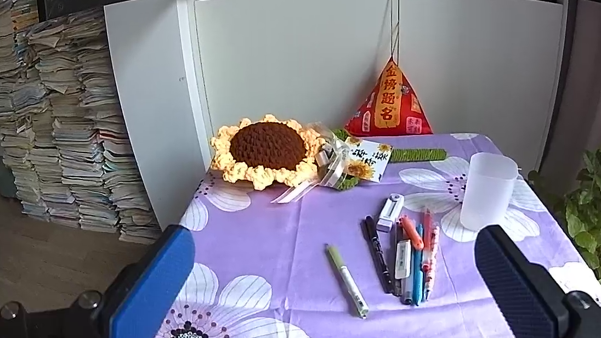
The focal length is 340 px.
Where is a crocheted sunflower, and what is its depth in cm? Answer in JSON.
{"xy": [271, 151], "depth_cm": 54.5}
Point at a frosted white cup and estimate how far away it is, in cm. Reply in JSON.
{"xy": [488, 185], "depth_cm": 40.9}
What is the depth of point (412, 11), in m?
0.804
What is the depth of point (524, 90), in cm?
90.7
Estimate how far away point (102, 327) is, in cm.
5.6
